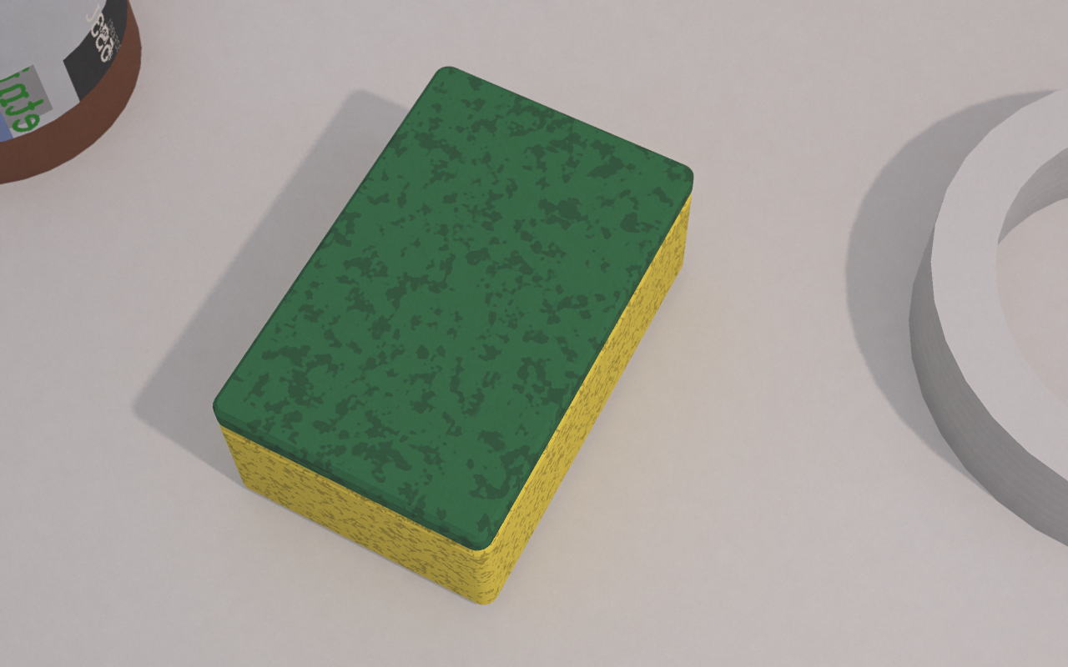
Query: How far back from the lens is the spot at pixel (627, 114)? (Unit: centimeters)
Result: Approximately 38.1cm.
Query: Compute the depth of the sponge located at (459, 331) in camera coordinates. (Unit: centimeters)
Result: Looks like 31.6cm.
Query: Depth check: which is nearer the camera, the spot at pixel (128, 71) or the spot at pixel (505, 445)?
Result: The spot at pixel (505, 445), by the look of it.
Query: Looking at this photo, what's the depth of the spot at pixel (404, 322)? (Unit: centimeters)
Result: 31.7cm, roughly.
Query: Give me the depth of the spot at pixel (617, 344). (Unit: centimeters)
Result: The camera is 33.2cm from the spot at pixel (617, 344).
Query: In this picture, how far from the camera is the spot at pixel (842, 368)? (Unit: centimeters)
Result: I'd say 35.1cm.
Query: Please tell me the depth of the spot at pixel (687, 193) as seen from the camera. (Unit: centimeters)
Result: Estimated at 33.2cm.
